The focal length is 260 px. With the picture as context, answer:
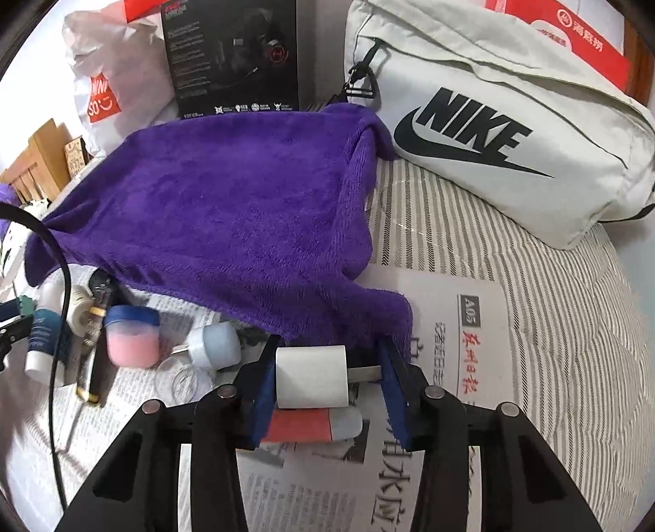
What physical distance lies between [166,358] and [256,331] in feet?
0.194

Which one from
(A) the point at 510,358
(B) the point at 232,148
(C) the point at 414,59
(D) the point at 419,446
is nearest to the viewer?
(D) the point at 419,446

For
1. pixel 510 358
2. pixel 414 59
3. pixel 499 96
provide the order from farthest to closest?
pixel 414 59
pixel 499 96
pixel 510 358

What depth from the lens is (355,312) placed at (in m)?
0.105

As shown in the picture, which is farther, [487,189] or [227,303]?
[487,189]

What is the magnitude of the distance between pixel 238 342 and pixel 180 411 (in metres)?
0.058

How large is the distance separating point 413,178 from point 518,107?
4.85 inches

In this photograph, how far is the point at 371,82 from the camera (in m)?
0.196

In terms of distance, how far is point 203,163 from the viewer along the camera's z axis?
24.1 cm

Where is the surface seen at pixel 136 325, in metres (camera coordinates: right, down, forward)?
(-0.105, 0.031, 0.112)

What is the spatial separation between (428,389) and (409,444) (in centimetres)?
2.0

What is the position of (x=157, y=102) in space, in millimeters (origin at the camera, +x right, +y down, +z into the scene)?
(-275, -268, 293)

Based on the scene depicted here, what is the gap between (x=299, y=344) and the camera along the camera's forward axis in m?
0.123

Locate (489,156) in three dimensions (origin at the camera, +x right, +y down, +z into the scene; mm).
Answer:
(132, -91, 169)

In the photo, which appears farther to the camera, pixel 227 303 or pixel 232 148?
pixel 232 148

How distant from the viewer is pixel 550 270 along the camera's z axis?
164 mm

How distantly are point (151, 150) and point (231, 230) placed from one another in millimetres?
230

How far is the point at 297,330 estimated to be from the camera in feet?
0.392

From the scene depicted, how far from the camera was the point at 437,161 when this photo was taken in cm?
21.0

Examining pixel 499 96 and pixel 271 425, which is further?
pixel 499 96

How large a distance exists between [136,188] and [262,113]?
0.164m

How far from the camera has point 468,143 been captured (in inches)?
6.91

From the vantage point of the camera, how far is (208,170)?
0.757ft
